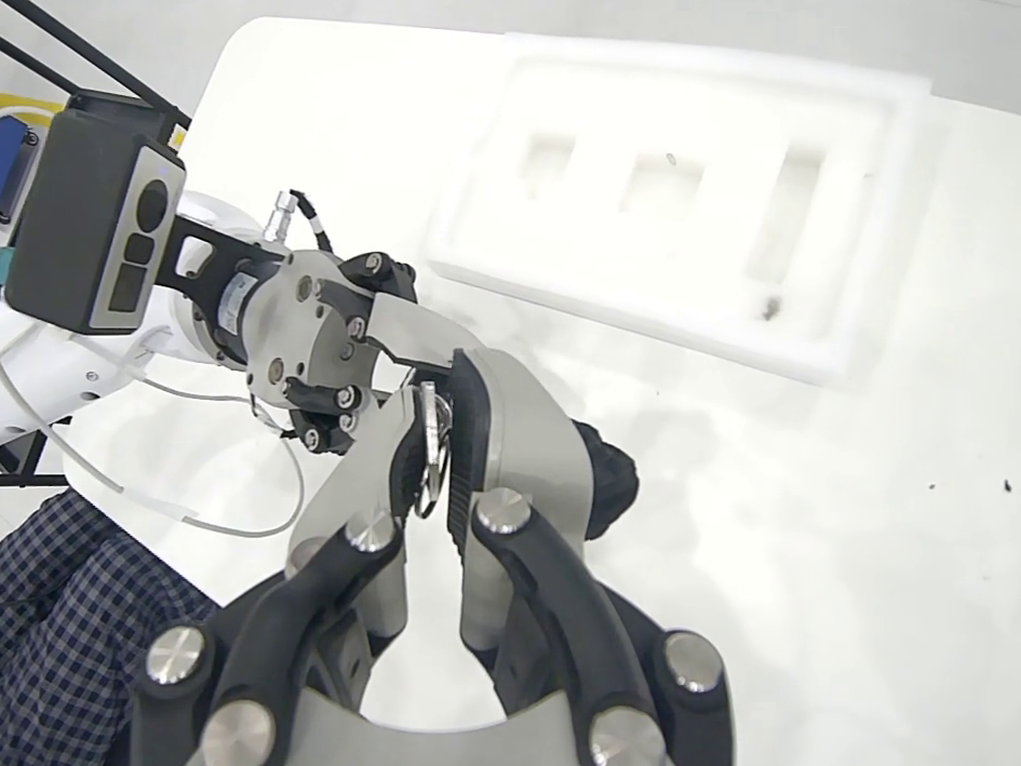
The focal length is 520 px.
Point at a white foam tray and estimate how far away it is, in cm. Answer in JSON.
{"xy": [711, 200], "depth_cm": 35.6}
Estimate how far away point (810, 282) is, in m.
0.323
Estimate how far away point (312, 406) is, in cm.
21.3
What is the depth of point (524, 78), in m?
0.417
